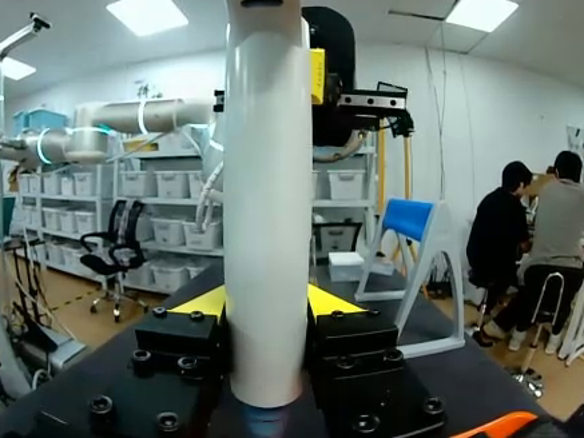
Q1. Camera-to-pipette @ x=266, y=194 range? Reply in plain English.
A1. Somewhere near 0.09 metres.

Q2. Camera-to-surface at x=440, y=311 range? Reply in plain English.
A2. Somewhere near 0.58 metres.

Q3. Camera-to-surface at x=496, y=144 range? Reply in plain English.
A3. Somewhere near 2.52 metres.

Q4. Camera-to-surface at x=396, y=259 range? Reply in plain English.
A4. Somewhere near 2.53 metres.

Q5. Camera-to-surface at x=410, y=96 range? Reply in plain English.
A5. Somewhere near 2.54 metres.

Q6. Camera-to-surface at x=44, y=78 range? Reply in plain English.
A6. Somewhere near 2.50 metres.

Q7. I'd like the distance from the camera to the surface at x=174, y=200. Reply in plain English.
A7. Its depth is about 2.25 metres.

